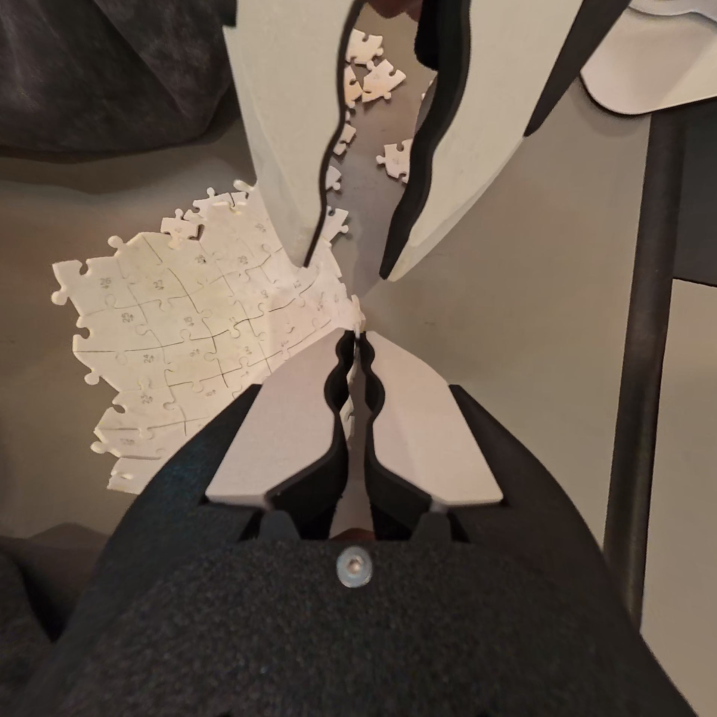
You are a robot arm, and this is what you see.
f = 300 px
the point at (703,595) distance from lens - 16.4 cm.
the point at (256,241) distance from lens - 16.1 cm.
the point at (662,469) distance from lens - 17.7 cm.
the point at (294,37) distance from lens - 6.2 cm.
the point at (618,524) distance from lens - 17.3 cm.
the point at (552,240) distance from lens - 20.6 cm.
